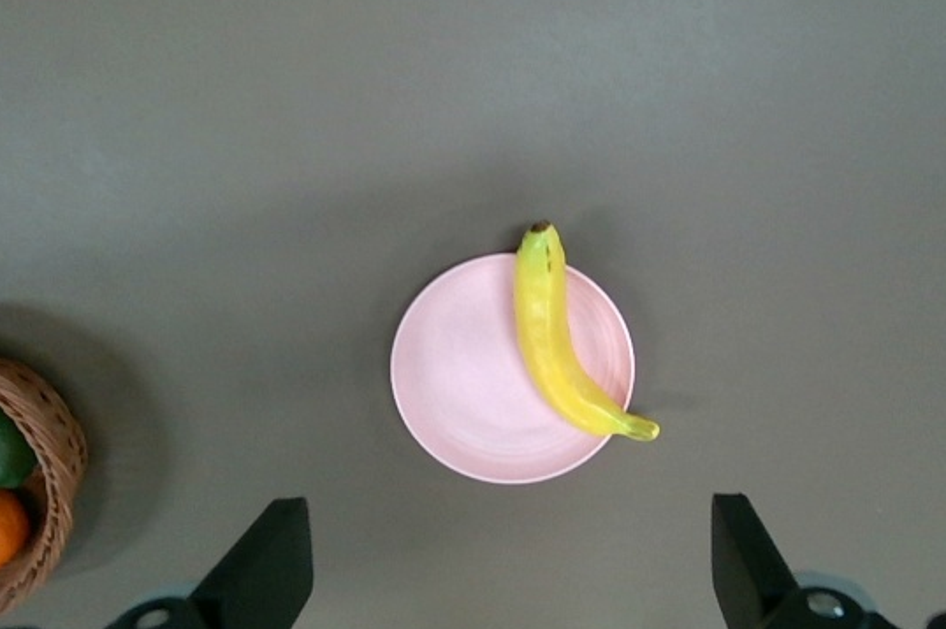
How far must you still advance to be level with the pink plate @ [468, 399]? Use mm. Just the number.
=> 403
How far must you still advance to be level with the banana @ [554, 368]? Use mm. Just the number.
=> 362
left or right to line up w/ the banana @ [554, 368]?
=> right
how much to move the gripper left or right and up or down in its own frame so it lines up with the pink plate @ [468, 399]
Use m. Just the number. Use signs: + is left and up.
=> 0.060, -0.105
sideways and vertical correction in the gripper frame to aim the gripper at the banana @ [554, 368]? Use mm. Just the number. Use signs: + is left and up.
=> -13, -66
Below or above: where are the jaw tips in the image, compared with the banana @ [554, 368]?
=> below
